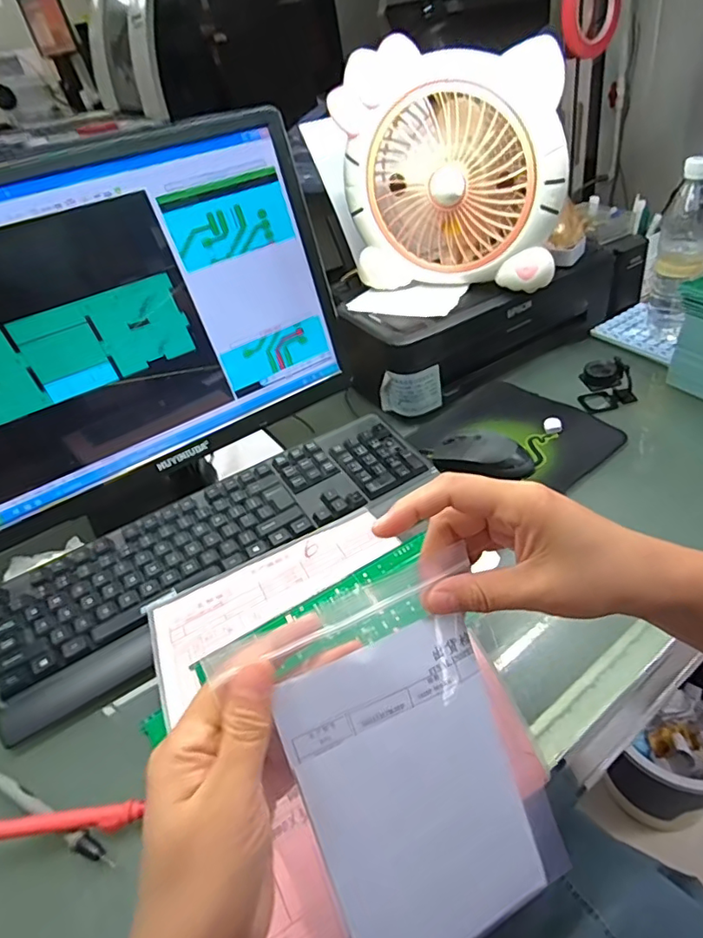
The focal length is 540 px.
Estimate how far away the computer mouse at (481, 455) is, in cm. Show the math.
Edges: (429, 448), (534, 462)
True size ≈ 11.9 cm
Apparent size = √((534 - 429)² + (462 - 448)²) = 106 px
Depth = focal length × true size / apparent size = 540 × 11.9 / 106 = 60.6 cm
